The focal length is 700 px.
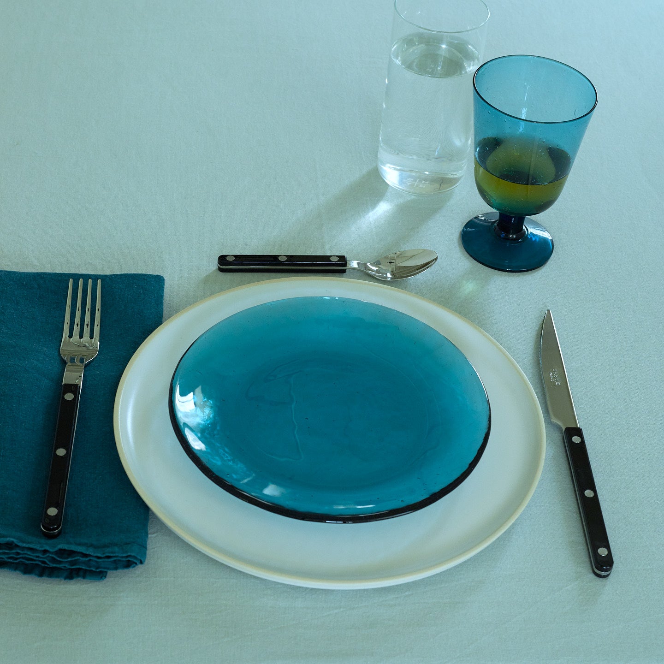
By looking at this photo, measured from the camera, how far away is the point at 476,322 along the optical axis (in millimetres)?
707

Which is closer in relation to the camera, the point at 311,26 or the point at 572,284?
the point at 572,284

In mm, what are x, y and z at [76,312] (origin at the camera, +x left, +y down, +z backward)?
(240, -18, -652)

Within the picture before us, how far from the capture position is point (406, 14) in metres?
0.86

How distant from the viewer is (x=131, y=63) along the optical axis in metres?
1.05

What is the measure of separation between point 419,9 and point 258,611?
28.7 inches

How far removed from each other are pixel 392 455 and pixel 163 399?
0.63ft

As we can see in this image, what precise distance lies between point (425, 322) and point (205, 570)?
0.99 ft

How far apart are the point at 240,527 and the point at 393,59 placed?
55 centimetres

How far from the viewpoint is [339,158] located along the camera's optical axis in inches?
35.9

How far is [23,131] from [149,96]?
0.18m

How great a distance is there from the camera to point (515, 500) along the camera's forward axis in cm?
52

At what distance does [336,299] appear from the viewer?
2.14 feet

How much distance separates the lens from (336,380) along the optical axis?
0.60 metres

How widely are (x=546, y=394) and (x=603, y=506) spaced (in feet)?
0.37

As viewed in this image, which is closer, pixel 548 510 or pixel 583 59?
pixel 548 510

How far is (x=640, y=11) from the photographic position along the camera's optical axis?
125 cm

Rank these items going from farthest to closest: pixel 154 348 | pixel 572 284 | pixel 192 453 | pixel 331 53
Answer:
pixel 331 53 > pixel 572 284 > pixel 154 348 > pixel 192 453

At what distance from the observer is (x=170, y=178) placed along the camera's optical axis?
0.86m

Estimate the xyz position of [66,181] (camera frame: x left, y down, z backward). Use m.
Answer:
(0.32, -0.18, -0.84)

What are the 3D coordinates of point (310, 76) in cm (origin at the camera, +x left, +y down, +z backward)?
(3, -39, -105)

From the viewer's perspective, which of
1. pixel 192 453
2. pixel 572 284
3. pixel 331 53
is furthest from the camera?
pixel 331 53

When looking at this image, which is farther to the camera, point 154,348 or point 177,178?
point 177,178
